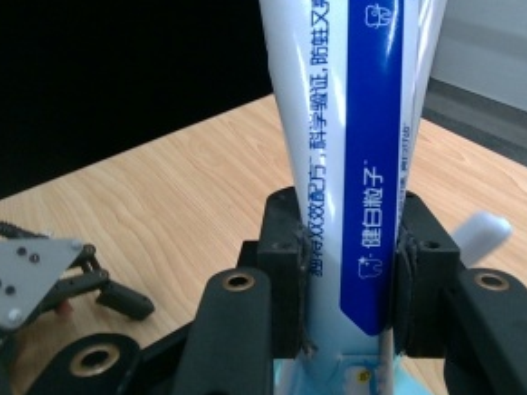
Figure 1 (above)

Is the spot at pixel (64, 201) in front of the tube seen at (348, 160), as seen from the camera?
No
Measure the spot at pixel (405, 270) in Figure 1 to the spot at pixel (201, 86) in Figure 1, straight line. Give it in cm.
87.6
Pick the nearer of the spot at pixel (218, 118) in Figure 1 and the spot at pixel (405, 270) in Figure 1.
spot at pixel (405, 270) in Figure 1
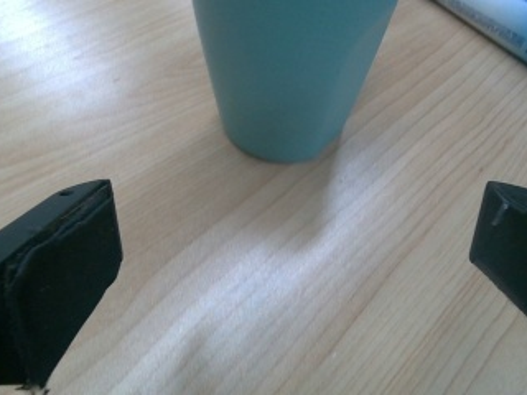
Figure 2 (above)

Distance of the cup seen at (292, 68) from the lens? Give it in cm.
13.6
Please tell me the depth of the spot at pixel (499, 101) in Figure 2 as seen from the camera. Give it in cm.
22.2
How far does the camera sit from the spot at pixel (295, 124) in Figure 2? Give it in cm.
16.6
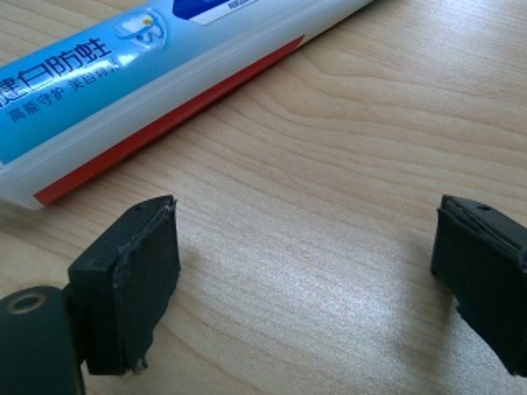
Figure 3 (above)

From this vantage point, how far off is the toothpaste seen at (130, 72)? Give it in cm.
10.5
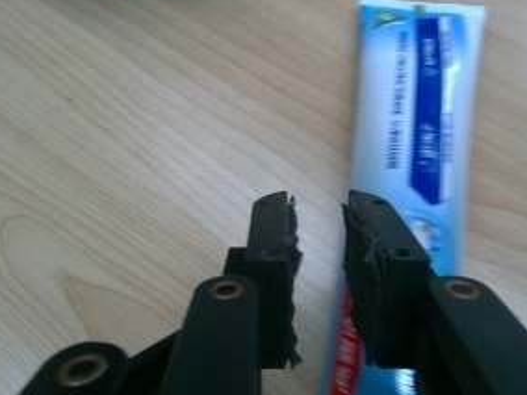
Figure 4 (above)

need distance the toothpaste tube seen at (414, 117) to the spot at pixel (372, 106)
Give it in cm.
1.8
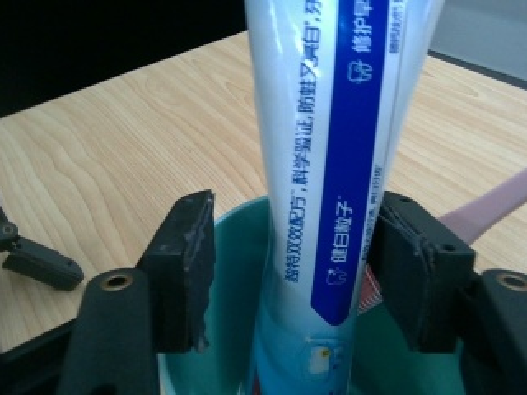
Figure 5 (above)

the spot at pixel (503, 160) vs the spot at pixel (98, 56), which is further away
spot at pixel (98, 56)
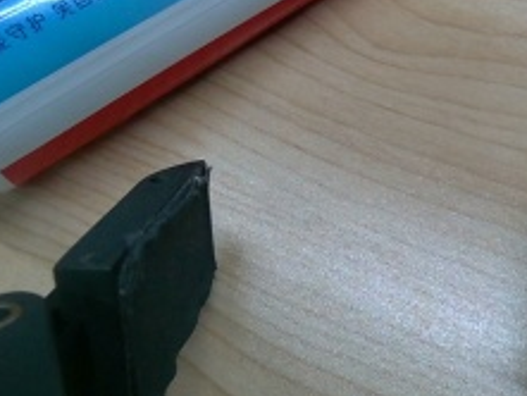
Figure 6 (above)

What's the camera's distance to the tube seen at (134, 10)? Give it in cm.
10.6
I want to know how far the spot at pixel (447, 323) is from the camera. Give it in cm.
9.8
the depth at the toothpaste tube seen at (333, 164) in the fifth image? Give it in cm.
7.9
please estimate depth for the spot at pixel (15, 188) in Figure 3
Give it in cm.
9.5
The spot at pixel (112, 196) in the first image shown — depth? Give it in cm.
45.5
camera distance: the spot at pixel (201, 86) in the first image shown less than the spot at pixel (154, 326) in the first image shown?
No
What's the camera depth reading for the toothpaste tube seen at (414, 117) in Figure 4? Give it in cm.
15.5
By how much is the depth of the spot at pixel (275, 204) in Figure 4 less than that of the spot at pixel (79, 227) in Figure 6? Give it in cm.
2.1
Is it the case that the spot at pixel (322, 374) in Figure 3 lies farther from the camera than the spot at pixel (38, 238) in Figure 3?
No
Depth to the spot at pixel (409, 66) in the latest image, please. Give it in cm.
12.5
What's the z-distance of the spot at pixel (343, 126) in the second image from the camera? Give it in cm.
19.9
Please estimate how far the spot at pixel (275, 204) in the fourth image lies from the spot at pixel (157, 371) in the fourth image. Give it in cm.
4.8
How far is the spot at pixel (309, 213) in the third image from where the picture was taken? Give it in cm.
11.5
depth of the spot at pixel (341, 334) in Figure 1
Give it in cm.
8.2
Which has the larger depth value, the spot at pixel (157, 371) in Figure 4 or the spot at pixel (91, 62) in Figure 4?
spot at pixel (91, 62) in Figure 4
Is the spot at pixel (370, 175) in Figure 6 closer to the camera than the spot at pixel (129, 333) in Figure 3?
No
